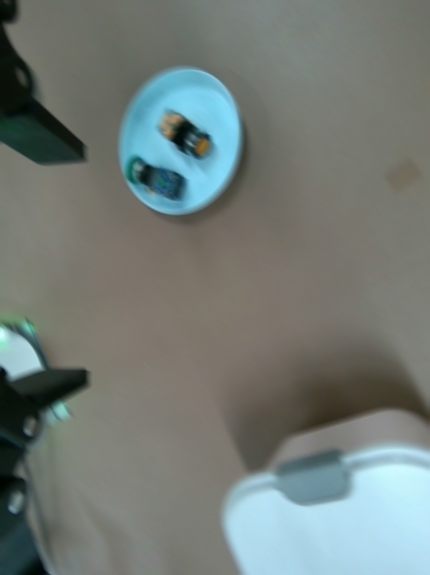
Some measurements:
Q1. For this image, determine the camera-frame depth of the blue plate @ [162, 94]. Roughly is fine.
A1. 19 inches

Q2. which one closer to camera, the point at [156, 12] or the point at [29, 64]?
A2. the point at [156, 12]

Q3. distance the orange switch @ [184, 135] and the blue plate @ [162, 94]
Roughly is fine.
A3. 4 inches

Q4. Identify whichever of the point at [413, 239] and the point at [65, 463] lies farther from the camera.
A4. the point at [65, 463]

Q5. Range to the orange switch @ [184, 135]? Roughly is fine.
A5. 18 inches

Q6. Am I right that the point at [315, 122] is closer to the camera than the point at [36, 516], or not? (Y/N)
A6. Y

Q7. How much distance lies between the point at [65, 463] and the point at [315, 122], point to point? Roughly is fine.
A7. 28 inches

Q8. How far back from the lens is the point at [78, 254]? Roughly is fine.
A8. 23 inches

